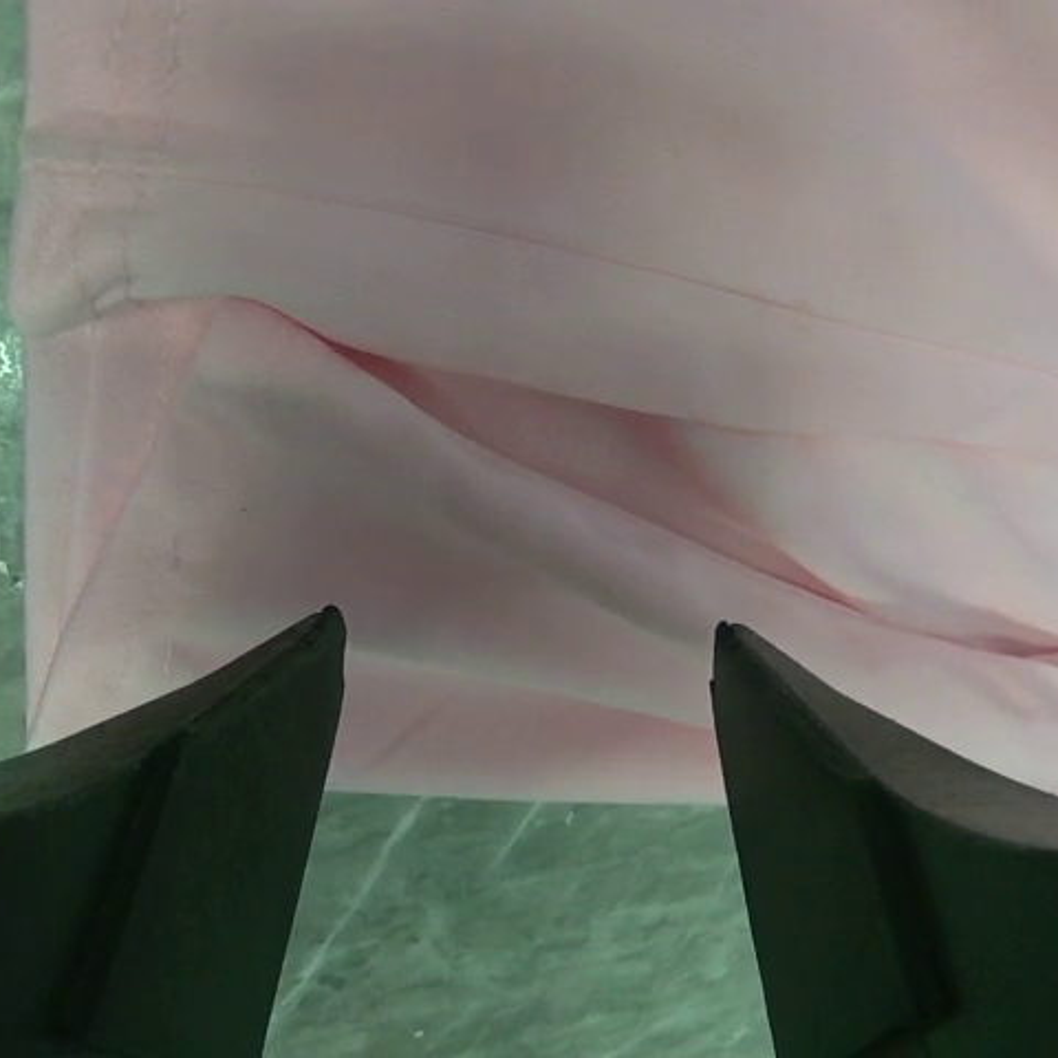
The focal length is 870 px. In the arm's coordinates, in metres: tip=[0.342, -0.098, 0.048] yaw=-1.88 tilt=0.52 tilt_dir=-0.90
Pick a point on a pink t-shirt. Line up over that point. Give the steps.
Pink t-shirt: at (547, 336)
Going straight down, the gripper lands at: (483, 549)
Offset right in the image: about 0.014 m
Offset up in the image: about 0.043 m
Image right, in the arm's axes = (cos(yaw), sin(yaw)) = (cos(-1.88), sin(-1.88)) = (-0.304, -0.953)
Image up, in the arm's axes = (-sin(yaw), cos(yaw)) = (0.953, -0.304)
Move = offset right * image right + offset up * image up = 0.014 * (-0.304, -0.953) + 0.043 * (0.953, -0.304) = (0.037, -0.026) m
Target = tip + move = (0.342, -0.098) + (0.037, -0.026) = (0.379, -0.124) m
Length of the move = sqrt(0.037^2 + (-0.026)^2) = 0.045 m
Lined up before the move (within 0.02 m)? 0.045 >= 0.02, so no
